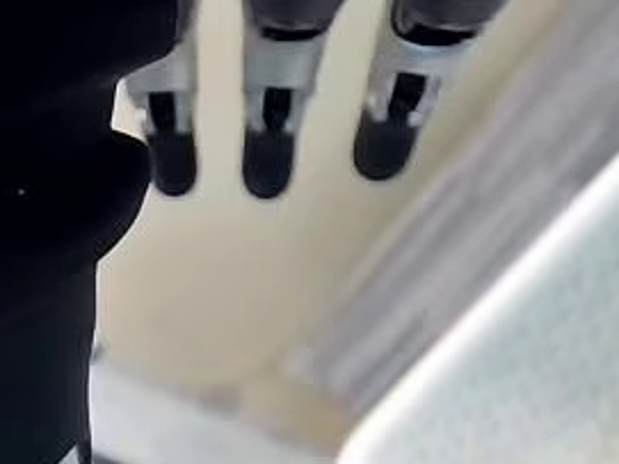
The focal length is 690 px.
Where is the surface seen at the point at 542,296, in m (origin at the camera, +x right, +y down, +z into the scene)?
(0.081, 0.023, 0.248)

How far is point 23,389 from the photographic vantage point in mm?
60

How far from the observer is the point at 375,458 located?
0.894ft

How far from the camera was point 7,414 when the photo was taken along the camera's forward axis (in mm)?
60

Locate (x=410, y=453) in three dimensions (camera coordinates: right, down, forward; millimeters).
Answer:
(39, 87, 270)

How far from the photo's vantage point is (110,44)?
0.174 ft

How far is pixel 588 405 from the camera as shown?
0.260 m

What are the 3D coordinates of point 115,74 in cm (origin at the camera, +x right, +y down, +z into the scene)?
(-1.6, -1.3, 5.6)

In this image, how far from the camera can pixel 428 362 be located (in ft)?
0.860

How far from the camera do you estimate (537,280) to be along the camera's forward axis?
247mm

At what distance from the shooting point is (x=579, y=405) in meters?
0.260

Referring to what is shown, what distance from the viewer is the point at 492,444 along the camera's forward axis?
26.6 cm
